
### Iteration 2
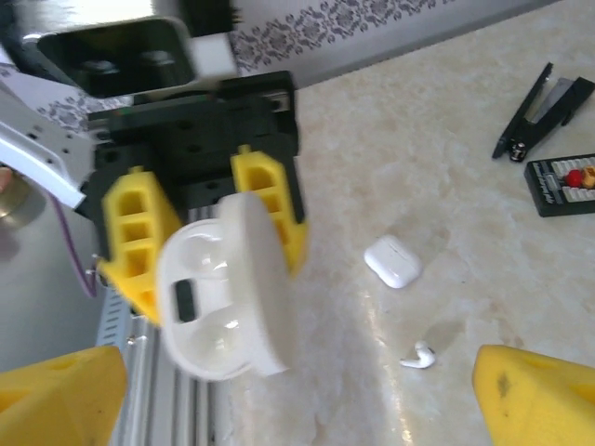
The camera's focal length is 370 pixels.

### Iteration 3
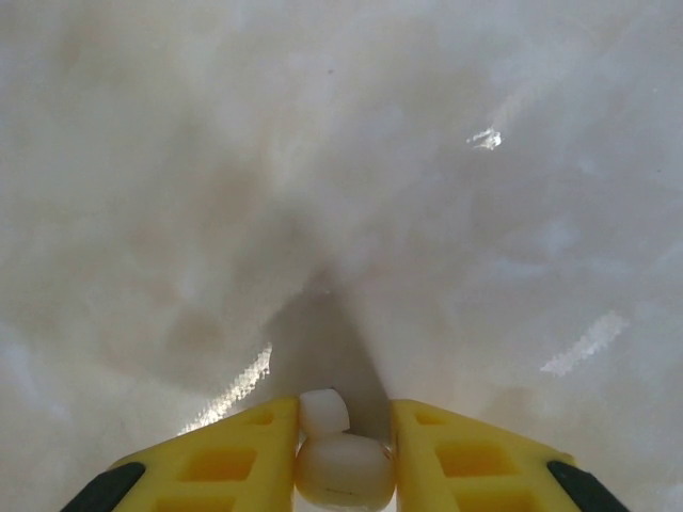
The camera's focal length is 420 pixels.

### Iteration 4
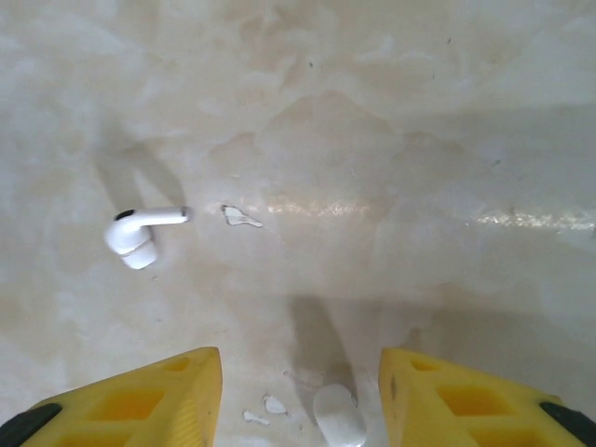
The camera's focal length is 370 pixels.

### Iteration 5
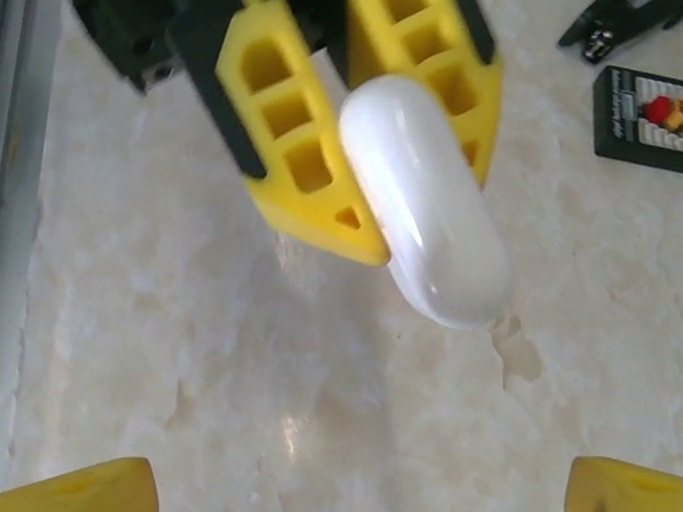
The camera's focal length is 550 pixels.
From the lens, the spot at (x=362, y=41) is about 135mm away.
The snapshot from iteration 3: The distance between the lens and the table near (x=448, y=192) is 85mm.
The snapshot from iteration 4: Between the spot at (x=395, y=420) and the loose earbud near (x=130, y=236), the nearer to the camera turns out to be the spot at (x=395, y=420).
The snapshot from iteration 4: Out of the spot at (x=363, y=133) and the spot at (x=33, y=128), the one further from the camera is the spot at (x=33, y=128).
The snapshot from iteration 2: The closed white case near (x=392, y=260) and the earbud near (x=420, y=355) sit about 98mm from each other.
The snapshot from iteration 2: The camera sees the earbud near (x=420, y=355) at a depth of 333mm.
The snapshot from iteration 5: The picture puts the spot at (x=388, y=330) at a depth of 318mm.
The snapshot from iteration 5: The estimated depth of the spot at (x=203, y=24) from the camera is 120mm.
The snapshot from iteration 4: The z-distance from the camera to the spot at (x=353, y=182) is 123mm.
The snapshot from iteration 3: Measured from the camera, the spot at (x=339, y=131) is 87mm away.
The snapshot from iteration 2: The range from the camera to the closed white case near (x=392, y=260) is 385mm.
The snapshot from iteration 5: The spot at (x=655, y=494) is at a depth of 73mm.
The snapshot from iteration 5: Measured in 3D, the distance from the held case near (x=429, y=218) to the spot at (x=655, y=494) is 62mm.
